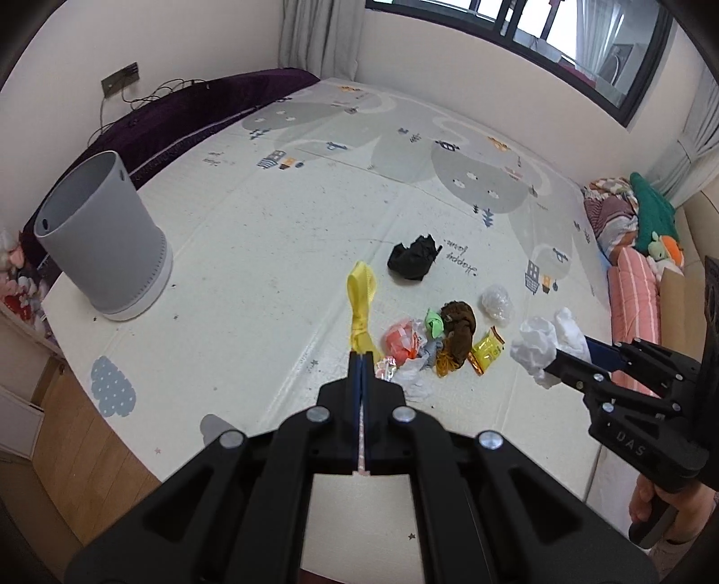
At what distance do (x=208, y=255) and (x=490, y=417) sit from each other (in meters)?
0.68

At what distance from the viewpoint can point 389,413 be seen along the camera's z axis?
85 millimetres

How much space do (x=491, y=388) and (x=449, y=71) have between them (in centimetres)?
142.7

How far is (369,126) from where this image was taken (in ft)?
2.99

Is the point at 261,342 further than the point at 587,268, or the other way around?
the point at 587,268

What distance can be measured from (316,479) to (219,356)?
271 millimetres

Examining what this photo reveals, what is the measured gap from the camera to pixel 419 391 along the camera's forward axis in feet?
1.52

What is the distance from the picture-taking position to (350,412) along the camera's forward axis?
85 mm

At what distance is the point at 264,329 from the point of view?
48.0 centimetres

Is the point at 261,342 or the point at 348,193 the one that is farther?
the point at 348,193

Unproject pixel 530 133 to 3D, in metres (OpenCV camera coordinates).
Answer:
(0.865, -0.809, 1.049)

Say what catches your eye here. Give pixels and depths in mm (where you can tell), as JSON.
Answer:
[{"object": "clear plastic wad", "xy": [497, 303]}, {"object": "brown wad", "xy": [459, 328], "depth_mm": 469}, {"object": "patterned play mat", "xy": [270, 225], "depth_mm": 601}, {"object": "grey trash bin", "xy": [104, 243]}, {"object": "yellow ribbon bow", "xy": [360, 306], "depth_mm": 129}, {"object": "purple cushion", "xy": [193, 117], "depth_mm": 727}]

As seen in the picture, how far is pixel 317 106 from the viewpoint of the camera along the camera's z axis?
3.208 feet

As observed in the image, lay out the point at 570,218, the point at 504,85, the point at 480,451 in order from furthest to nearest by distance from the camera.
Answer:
the point at 504,85 > the point at 570,218 > the point at 480,451

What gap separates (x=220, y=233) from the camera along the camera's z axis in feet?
1.88

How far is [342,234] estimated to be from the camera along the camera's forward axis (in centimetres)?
60.9

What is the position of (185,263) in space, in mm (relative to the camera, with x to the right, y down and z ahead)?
(-395, -60, 522)

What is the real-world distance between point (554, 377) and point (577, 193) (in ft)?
4.58
